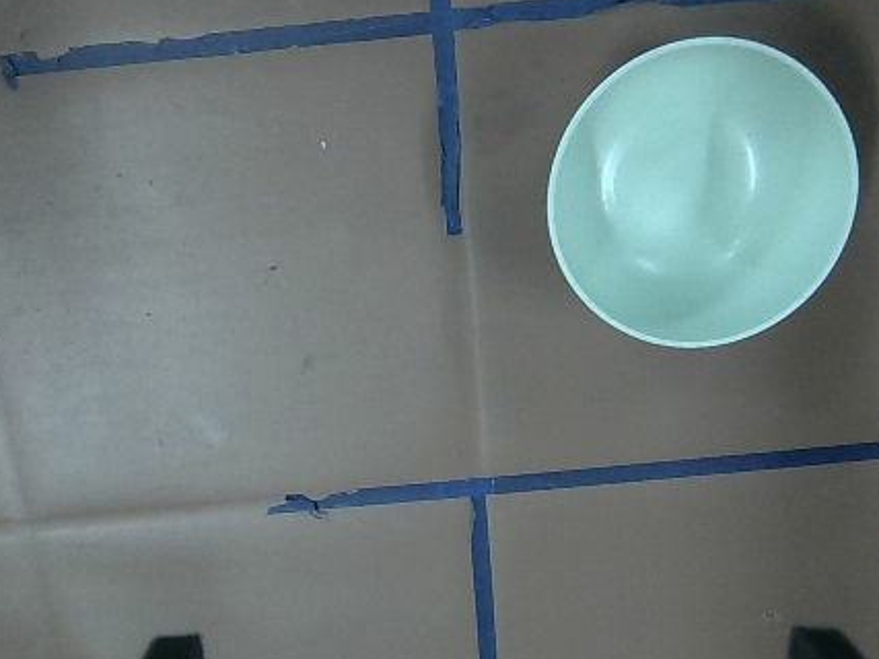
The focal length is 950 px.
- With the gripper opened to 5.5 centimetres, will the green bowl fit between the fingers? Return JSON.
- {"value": false}
